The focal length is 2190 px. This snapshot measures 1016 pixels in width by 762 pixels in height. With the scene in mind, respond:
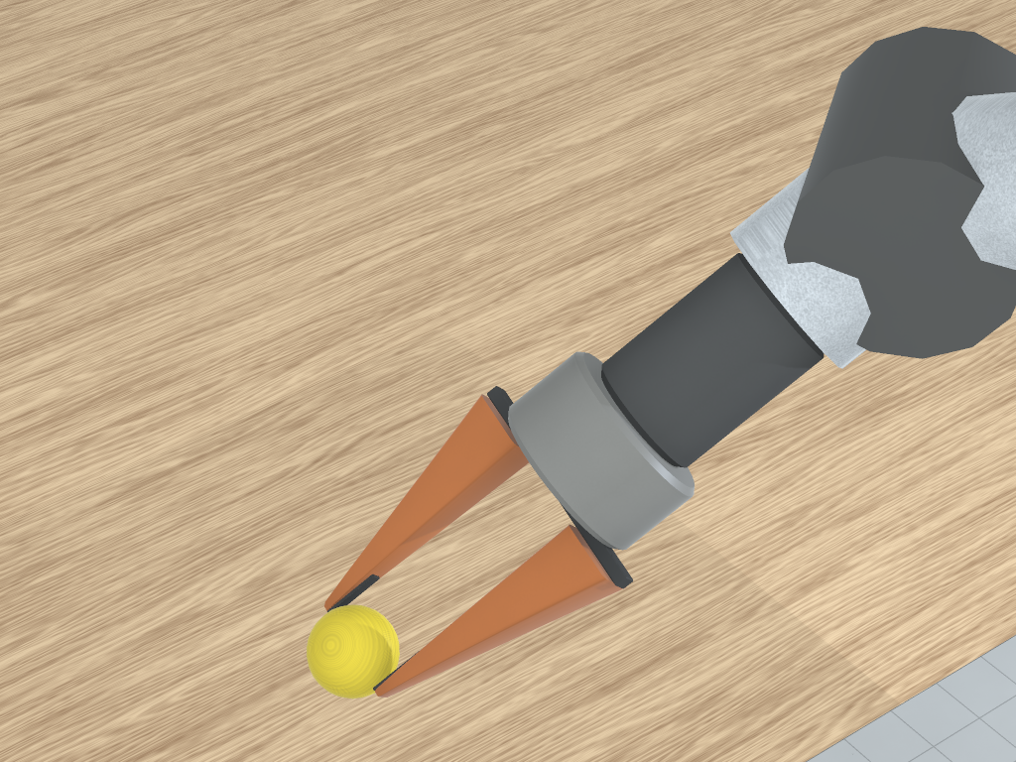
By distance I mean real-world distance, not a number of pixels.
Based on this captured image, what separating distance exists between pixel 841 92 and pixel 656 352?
0.13 metres

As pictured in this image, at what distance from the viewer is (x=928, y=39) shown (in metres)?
0.88

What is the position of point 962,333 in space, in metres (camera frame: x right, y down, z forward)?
(0.177, -0.018, 0.854)

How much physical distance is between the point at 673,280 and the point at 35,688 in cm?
108.9

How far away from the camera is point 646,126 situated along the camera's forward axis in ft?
11.27

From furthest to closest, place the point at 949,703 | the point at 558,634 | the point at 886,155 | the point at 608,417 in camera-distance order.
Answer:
the point at 558,634
the point at 949,703
the point at 608,417
the point at 886,155

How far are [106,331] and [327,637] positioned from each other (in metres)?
2.21

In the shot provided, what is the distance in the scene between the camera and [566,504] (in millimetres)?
878

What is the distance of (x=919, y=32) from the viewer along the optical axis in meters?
0.89

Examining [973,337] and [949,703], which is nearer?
[973,337]

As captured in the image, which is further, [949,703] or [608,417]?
[949,703]

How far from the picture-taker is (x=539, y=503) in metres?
2.73

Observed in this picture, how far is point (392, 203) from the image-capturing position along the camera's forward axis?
3294 millimetres

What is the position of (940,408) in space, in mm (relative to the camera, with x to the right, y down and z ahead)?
(561, 35, 2845)

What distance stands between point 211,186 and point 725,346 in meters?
2.56

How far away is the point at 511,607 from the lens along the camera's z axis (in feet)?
2.95

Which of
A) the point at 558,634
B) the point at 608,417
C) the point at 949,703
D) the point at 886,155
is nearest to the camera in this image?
the point at 886,155

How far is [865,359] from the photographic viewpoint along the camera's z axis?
9.627ft

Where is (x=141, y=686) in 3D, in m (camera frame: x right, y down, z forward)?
(-0.421, 0.350, 2.517)

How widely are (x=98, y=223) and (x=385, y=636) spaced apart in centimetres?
245.6

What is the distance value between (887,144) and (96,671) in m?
1.87

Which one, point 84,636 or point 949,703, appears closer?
point 949,703

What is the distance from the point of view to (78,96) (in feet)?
11.80
